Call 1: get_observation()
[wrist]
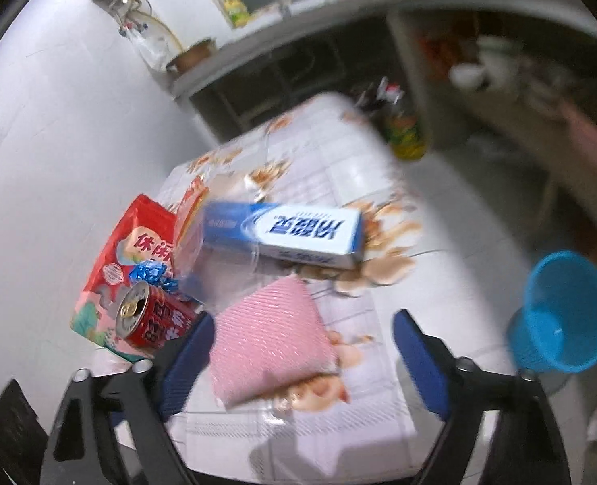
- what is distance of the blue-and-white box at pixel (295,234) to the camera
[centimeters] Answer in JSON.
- {"result_cm": 21.3}
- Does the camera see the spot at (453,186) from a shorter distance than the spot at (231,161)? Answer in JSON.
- {"result": false}
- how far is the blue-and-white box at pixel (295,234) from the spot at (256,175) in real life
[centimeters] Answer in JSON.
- {"result_cm": 26.3}
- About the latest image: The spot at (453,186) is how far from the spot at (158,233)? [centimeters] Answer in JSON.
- {"result_cm": 94.5}
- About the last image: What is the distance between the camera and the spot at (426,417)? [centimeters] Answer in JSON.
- {"result_cm": 11.1}
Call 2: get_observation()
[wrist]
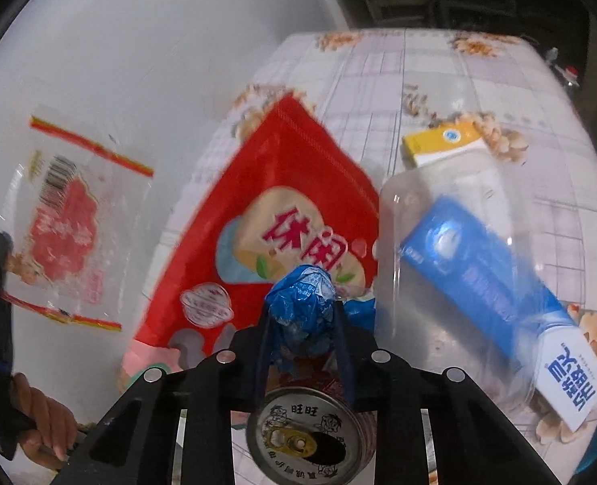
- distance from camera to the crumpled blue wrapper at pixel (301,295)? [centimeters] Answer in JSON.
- {"result_cm": 11.1}
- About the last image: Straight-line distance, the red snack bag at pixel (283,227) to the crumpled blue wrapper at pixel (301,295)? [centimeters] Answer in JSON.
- {"result_cm": 3.7}
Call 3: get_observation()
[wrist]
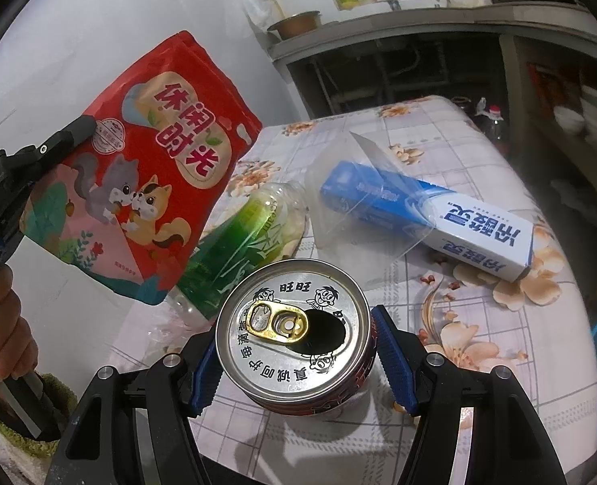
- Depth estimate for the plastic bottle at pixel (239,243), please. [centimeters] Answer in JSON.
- {"result_cm": 24.4}
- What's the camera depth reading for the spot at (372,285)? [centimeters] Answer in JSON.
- {"result_cm": 21.2}
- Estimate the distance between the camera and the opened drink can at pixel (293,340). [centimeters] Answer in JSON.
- {"result_cm": 7.8}
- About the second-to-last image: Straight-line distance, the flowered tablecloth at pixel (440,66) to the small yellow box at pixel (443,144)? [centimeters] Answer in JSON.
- {"result_cm": 21.6}
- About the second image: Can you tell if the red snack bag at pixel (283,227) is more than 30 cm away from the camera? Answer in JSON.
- {"result": false}
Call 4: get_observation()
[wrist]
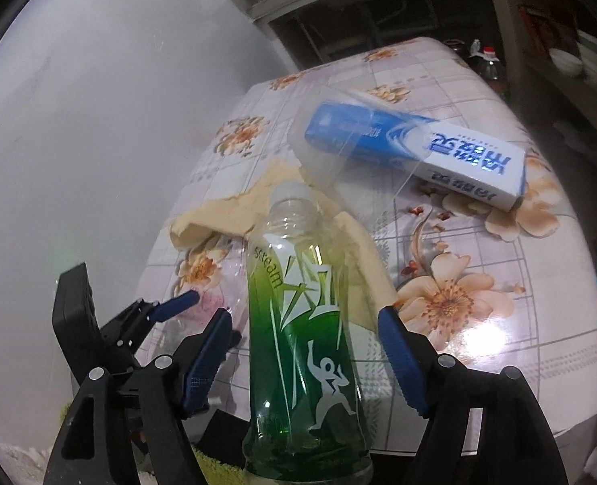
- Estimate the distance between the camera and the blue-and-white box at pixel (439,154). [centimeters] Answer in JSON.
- {"result_cm": 15.4}
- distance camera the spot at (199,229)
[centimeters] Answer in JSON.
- {"result_cm": 28.8}
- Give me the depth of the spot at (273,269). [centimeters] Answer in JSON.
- {"result_cm": 13.3}
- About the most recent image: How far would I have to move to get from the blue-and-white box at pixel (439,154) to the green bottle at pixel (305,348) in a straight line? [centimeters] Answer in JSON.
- {"result_cm": 16.0}
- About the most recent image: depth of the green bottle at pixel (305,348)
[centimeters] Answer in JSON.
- {"result_cm": 10.8}
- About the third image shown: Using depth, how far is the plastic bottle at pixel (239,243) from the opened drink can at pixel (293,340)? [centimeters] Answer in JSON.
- {"result_cm": 17.8}
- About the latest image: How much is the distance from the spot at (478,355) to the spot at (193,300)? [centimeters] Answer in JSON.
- {"result_cm": 26.3}
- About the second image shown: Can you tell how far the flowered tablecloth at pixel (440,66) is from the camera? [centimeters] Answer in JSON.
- {"result_cm": 25.0}
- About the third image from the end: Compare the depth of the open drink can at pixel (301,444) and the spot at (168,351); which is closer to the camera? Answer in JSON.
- {"result": "open drink can at pixel (301,444)"}
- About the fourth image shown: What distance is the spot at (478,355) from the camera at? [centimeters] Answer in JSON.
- {"result_cm": 11.1}
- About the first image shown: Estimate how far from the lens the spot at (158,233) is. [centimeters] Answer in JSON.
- {"result_cm": 28.3}
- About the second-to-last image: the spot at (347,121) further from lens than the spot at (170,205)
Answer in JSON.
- {"result": true}
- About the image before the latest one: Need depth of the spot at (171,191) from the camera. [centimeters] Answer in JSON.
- {"result_cm": 14.6}
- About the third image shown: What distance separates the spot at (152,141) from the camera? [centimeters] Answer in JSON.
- {"result_cm": 13.5}
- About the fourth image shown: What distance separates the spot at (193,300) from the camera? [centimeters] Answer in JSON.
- {"result_cm": 24.7}
